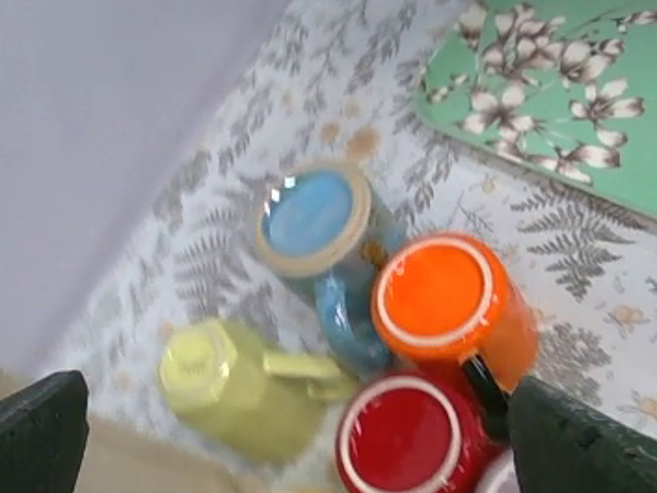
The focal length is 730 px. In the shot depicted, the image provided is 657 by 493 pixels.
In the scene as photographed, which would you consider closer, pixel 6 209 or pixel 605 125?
pixel 605 125

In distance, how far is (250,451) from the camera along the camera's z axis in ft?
1.585

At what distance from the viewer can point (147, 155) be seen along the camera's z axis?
0.695 m

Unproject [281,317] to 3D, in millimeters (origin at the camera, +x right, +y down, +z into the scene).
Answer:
(-37, 56, 572)

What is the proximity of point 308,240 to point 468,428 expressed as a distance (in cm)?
14.8

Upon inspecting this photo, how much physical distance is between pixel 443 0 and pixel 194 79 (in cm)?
24.3

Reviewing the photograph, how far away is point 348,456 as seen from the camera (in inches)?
15.76

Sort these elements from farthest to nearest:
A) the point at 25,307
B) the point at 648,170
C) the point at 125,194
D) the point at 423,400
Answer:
the point at 125,194
the point at 25,307
the point at 648,170
the point at 423,400

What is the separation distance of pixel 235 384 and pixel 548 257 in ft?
0.749

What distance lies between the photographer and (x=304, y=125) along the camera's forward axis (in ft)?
2.172

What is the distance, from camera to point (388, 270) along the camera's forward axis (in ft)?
1.462

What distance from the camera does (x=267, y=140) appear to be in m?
0.674

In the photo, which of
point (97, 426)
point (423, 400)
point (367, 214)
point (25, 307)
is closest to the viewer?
point (97, 426)

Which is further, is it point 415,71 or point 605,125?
point 415,71

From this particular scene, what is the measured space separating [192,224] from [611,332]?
14.71 inches

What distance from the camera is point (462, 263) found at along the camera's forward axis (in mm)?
427

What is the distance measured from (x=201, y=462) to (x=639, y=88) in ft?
1.301

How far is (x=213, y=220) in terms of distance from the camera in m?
0.656

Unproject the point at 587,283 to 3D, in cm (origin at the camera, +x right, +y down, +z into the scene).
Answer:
(16.8, 2.5, 47.8)

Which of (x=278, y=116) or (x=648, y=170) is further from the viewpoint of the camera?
(x=278, y=116)

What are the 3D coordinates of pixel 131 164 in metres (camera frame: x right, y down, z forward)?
(-0.186, -0.076, 0.683)

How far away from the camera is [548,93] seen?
1.829 ft

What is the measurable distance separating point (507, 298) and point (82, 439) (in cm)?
30.8
